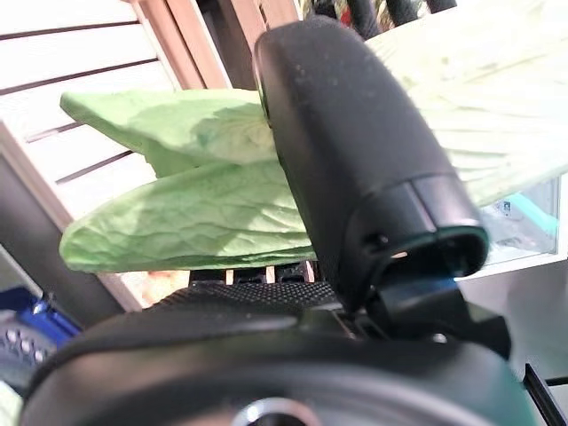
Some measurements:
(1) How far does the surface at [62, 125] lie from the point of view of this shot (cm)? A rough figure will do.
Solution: 44 cm.
